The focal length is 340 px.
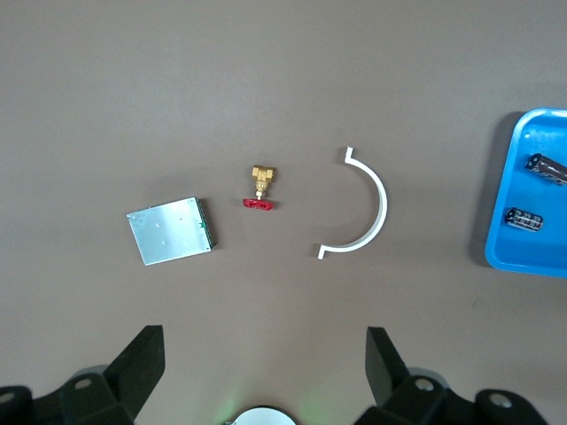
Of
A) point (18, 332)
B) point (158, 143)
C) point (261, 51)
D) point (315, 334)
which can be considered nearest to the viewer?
point (261, 51)

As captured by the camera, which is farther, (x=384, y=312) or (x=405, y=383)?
(x=384, y=312)

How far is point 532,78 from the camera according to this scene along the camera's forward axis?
535 mm

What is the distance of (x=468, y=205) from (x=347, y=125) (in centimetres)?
24.8

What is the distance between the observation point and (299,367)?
67.7cm

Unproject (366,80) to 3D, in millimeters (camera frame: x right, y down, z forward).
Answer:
(130, -221, 555)

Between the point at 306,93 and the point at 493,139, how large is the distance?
1.032 ft

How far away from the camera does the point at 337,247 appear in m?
0.595

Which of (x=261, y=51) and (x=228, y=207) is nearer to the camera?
(x=261, y=51)

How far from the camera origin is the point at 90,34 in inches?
22.54

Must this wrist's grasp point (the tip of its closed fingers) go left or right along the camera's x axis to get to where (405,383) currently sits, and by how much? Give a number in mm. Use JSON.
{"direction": "right", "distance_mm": 48}

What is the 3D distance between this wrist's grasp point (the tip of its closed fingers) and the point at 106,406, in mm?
85

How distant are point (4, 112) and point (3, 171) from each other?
0.107 metres

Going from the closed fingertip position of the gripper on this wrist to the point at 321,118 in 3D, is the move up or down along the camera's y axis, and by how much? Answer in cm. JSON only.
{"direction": "up", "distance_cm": 22.6}

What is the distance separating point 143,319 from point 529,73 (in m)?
0.805

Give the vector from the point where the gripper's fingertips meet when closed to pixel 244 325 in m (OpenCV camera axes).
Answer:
(-0.072, 0.150, 0.503)

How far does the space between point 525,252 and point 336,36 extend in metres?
0.487

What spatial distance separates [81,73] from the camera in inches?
23.14

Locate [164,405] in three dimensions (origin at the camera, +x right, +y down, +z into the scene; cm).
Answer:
(-25.9, 40.1, 72.3)

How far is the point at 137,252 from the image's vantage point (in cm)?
65.2

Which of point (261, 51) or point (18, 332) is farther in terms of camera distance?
point (18, 332)

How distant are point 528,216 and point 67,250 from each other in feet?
2.720

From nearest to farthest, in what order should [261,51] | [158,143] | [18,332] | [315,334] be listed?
[261,51], [158,143], [315,334], [18,332]

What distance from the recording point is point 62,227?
25.68 inches

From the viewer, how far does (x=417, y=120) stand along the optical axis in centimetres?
56.1

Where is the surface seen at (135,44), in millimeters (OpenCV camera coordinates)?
(-253, -288, 570)

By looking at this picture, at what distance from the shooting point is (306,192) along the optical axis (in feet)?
1.974
